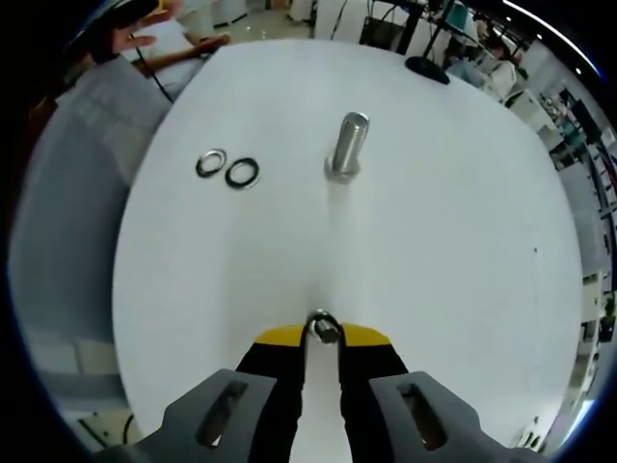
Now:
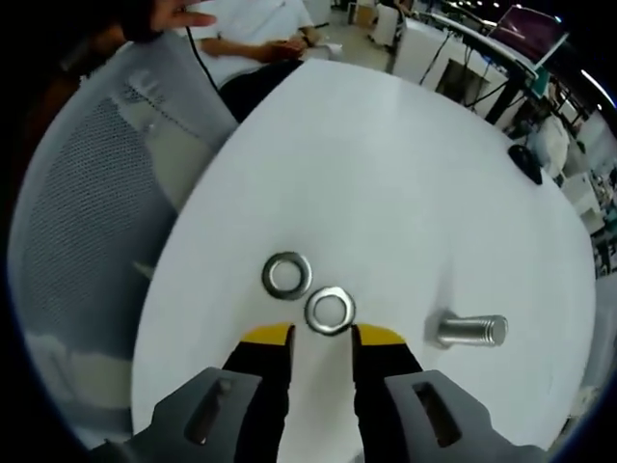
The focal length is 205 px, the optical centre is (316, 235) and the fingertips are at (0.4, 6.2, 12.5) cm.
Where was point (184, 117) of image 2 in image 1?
[133, 115]
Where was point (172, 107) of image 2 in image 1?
[123, 109]
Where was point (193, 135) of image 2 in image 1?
[140, 125]
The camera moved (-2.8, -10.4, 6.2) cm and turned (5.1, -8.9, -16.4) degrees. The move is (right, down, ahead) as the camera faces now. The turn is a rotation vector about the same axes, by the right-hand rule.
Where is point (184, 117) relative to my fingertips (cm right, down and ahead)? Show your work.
In image 1: (133, 115)
Lens distortion: too large to triangulate
Estimated depth ≈ 15.0 cm
Right of the camera ≈ -13.5 cm
Down from the camera ≈ -12.1 cm
Offset = (right, down, depth) - fingertips = (-13.5, -12.1, 15.0) - (0.4, 6.2, 12.5) = (-13.9, -18.3, 2.5) cm
Between the fingers? no
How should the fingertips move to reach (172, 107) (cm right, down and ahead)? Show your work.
In image 1: (123, 109)
Lens distortion: too large to triangulate
Estimated depth ≈ 13.3 cm
Right of the camera ≈ -14.2 cm
Down from the camera ≈ -12.6 cm
Offset = (right, down, depth) - fingertips = (-14.2, -12.6, 13.3) - (0.4, 6.2, 12.5) = (-14.6, -18.8, 0.8) cm
Between the fingers? no
